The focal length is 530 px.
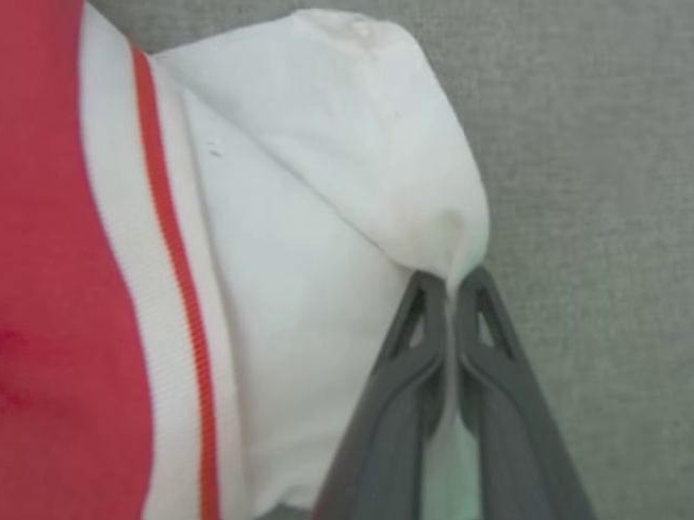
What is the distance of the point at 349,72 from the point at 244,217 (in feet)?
0.15

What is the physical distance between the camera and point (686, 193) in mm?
143

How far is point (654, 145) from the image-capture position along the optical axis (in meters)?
0.15

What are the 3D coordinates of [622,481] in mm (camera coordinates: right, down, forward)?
(70, 57, 124)

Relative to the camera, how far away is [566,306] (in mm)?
134

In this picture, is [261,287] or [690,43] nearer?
[261,287]

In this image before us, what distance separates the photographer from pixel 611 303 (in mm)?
135

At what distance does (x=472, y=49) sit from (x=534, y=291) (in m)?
0.07

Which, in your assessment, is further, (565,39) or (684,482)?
(565,39)

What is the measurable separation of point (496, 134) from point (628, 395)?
81mm

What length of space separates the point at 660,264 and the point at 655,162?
1.28 inches

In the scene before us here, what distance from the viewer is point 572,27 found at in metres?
0.16

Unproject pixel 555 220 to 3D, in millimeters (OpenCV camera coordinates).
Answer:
(58, -11, 139)

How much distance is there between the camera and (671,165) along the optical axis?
0.14 m

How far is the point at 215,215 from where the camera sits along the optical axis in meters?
0.13

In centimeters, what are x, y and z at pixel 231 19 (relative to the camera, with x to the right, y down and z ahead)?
(-3.1, -6.6, 14.9)

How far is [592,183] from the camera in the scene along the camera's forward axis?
0.14m

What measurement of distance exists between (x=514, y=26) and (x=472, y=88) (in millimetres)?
28

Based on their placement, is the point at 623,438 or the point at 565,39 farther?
the point at 565,39

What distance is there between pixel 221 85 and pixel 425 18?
6.3 cm

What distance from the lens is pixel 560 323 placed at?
133 millimetres
